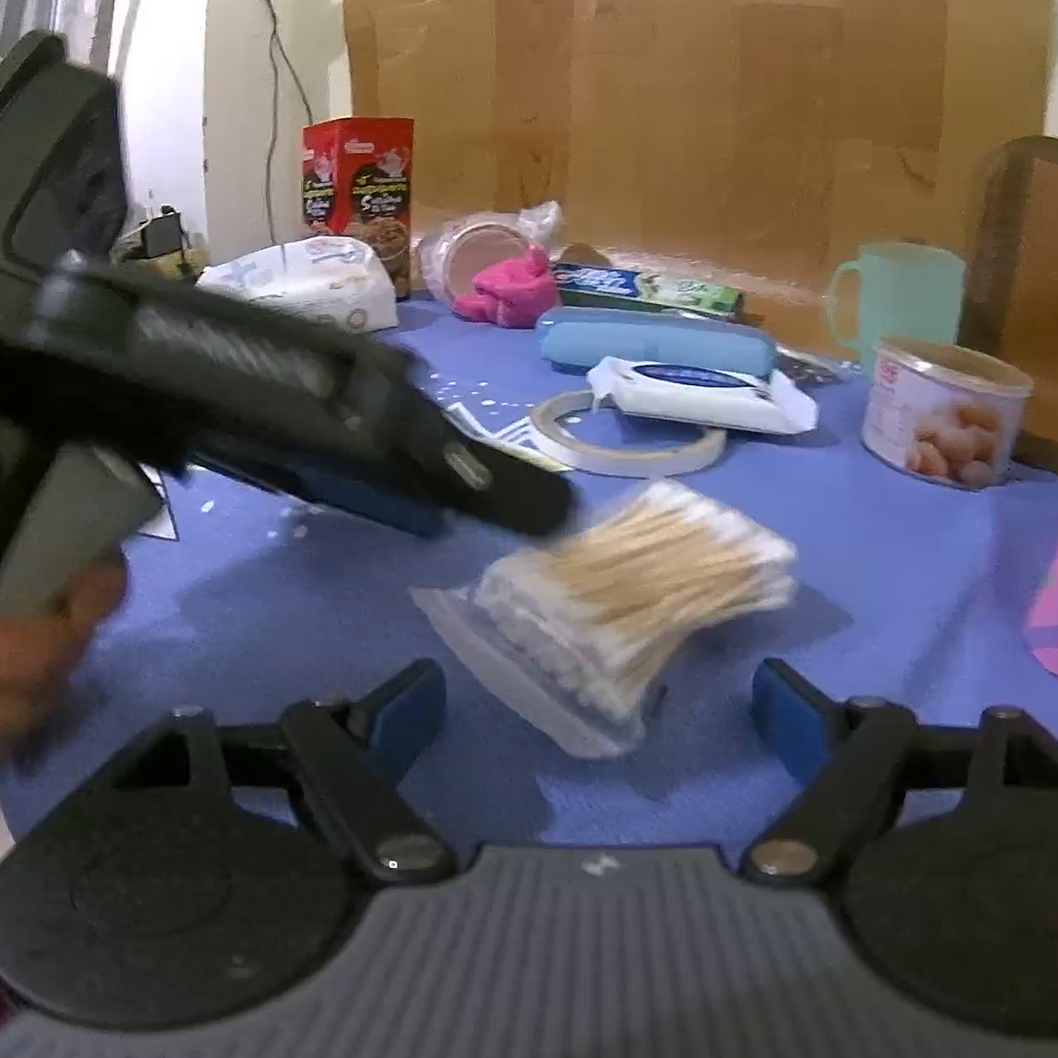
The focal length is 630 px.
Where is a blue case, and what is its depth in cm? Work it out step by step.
Position in the image: (579, 337)
Endpoints: (538, 335), (775, 347)
Size in pixels = √((775 - 538)² + (347 - 335)²) = 237 px
Actual size ≈ 13.8 cm
Depth = focal length × actual size / size in pixels = 630 × 13.8 / 237 = 36.7 cm
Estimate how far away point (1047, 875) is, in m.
0.043
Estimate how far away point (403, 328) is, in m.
0.453
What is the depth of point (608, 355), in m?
0.348
